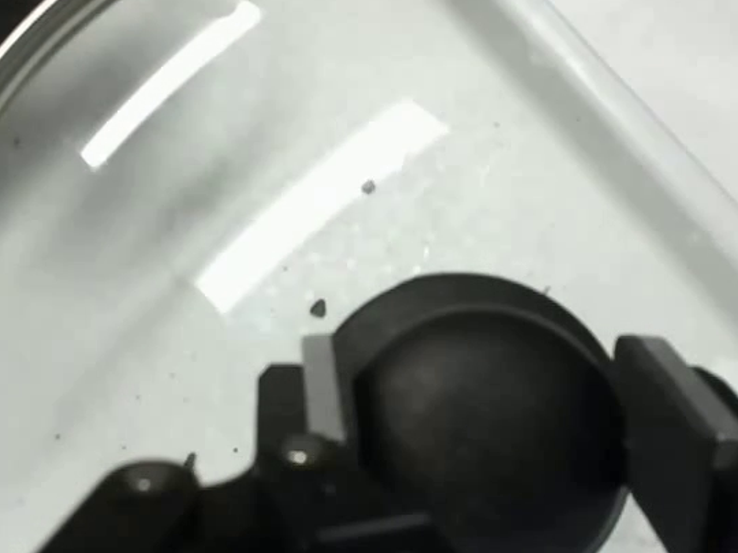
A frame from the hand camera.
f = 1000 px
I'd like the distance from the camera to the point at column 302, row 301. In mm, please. About 325 millimetres.
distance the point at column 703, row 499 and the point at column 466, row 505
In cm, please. About 3.4 centimetres.
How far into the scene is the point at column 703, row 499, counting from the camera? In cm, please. About 14.0 centimetres.
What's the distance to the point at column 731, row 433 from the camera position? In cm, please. About 13.8 centimetres.
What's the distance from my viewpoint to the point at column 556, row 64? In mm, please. About 323 millimetres.
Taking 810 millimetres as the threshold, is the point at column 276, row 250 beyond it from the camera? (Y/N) N.
